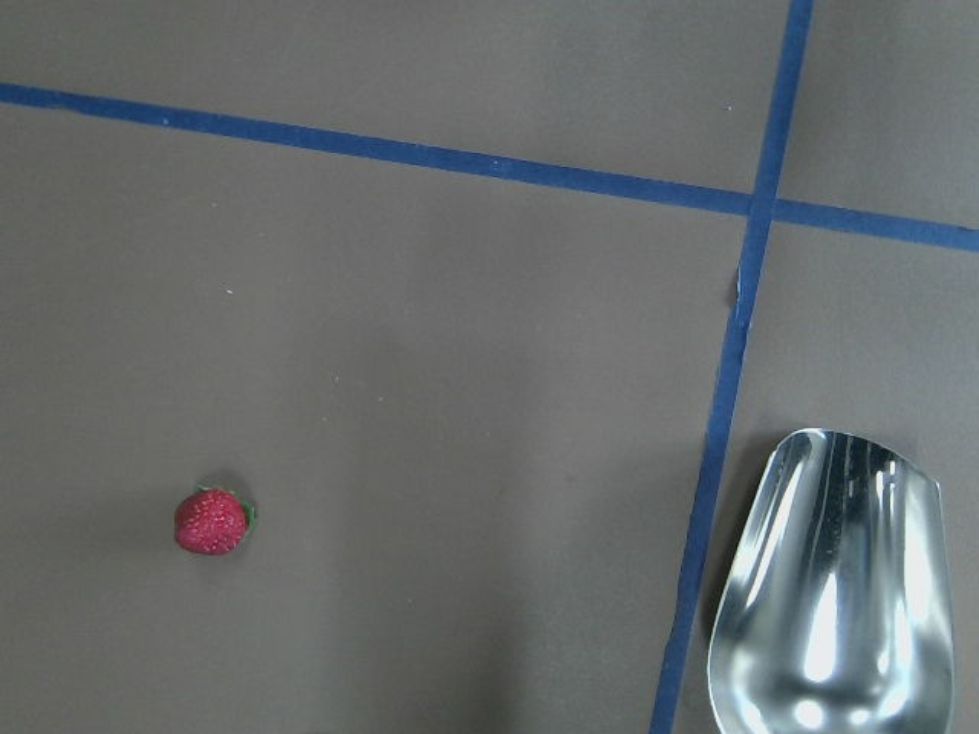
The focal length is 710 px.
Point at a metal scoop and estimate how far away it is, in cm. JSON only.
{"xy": [831, 641], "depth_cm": 30.1}
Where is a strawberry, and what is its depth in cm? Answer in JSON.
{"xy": [211, 520], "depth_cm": 31.9}
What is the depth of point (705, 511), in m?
0.321
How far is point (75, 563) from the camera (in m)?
0.353
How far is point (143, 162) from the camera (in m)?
0.344
